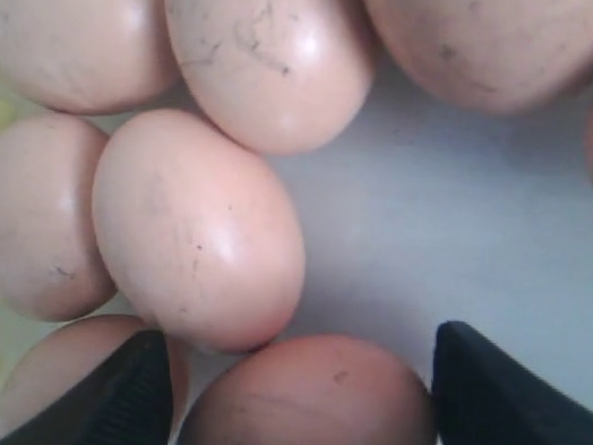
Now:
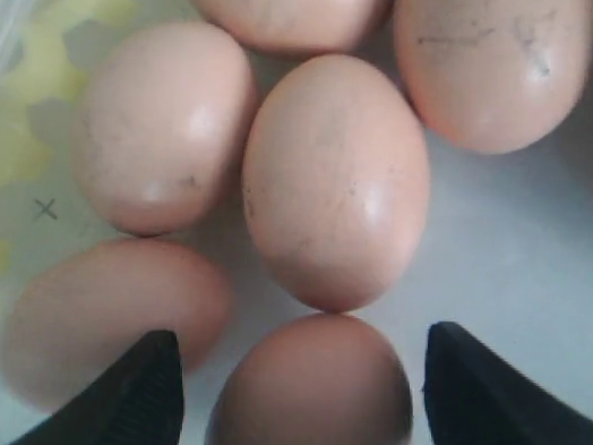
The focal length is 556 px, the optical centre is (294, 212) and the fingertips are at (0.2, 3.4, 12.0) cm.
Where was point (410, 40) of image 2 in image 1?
[181, 67]
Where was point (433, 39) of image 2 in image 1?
[186, 63]
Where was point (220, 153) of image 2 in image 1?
[78, 238]
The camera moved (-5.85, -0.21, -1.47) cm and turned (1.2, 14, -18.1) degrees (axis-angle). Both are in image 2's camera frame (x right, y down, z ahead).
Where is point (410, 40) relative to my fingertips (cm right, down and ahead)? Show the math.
Same point in image 1: (181, 67)
Lens distortion: small
With the camera's turn undone = (181, 67) rotated by (-1.2, -14, 18.1) degrees = (87, 17)
Disparity in x = 87 - 410 = -323 px
Pixels from centre = 87 - 294 = -207 px
Depth = (focal length · move right - pixels from centre · move ahead) / disparity = (556 · (-5.85) - (-207) · (-1.47)) / (-323) = (-3252.6 - 304.29) / (-323) = -3556.89 / (-323) = 11.0 cm
Right of the camera = (x - centre x) · depth / focal length = (410 - 294) · 11.0 / 556 = 2.3 cm
Down from the camera = (y - centre y) · depth / focal length = (40 - 212) · 11.0 / 556 = -3.4 cm
From the fingertips = (right, down, depth) - fingertips = (2.3, -3.4, 11.0) - (0.2, 3.4, 12.0) = (2.1, -6.8, -1.0) cm
Between the fingers? no
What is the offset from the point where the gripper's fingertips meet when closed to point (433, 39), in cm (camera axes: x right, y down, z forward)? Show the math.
Same point in image 1: (186, 63)
Lens distortion: small
With the camera's turn undone = (186, 63) rotated by (-1.2, -14, 18.1) degrees = (94, 15)
Disparity in x = 94 - 433 = -339 px
Pixels from centre = 94 - 294 = -200 px
Depth = (focal length · move right - pixels from centre · move ahead) / disparity = (556 · (-5.85) - (-200) · (-1.47)) / (-339) = (-3252.6 - 294) / (-339) = -3546.6 / (-339) = 10.5 cm
Right of the camera = (x - centre x) · depth / focal length = (433 - 294) · 10.5 / 556 = 2.6 cm
Down from the camera = (y - centre y) · depth / focal length = (39 - 212) · 10.5 / 556 = -3.3 cm
From the fingertips = (right, down, depth) - fingertips = (2.6, -3.3, 10.5) - (0.2, 3.4, 12.0) = (2.4, -6.7, -1.5) cm
Between the fingers? no
